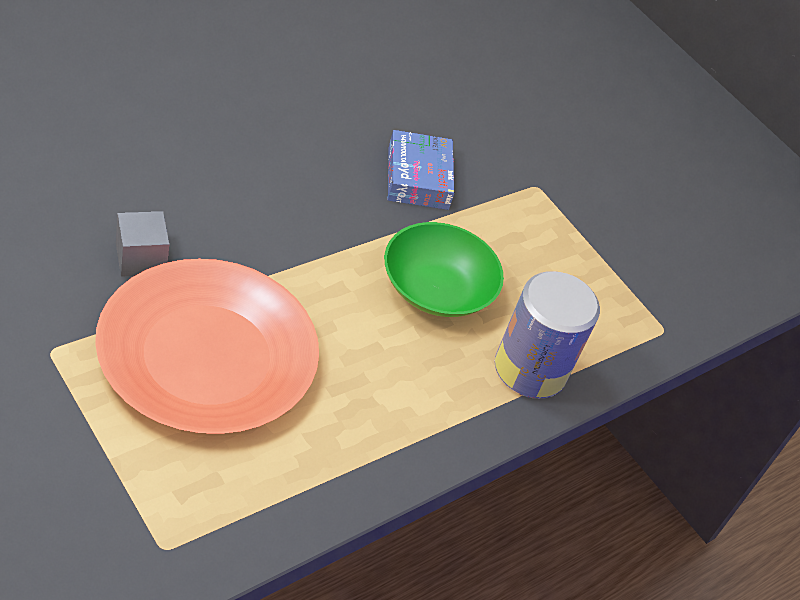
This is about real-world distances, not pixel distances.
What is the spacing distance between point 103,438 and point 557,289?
16.93 inches

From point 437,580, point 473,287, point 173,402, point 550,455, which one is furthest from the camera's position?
point 550,455

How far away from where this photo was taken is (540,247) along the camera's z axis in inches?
54.78

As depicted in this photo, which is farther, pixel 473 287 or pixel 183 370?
pixel 473 287

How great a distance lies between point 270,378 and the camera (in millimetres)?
1196

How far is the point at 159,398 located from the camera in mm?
1153

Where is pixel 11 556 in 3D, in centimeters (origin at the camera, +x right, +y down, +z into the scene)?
(-31.1, 20.5, 103.7)

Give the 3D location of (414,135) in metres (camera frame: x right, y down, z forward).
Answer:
(0.016, -0.181, 1.426)

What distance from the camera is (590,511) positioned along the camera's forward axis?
77.57 inches

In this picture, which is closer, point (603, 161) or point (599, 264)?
point (599, 264)

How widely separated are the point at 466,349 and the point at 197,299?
26.6 centimetres

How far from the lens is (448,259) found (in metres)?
1.34

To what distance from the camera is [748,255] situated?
145.2 cm

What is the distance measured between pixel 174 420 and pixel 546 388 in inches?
13.93

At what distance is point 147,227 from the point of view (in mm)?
1236

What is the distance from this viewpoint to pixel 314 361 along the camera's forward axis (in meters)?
1.20

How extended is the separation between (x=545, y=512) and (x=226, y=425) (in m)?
0.92
